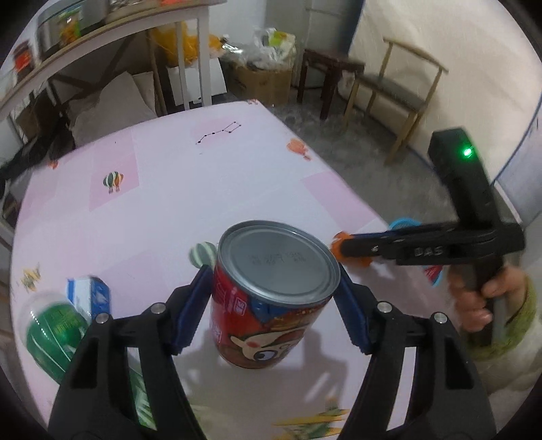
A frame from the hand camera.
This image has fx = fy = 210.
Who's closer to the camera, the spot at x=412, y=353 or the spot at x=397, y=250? the spot at x=397, y=250
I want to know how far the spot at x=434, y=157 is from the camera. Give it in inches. 5.6 inches
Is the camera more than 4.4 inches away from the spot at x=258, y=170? yep
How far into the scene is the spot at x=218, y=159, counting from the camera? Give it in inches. 11.1 inches
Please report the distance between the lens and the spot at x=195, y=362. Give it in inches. 5.6 inches
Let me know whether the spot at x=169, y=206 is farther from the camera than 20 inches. nope
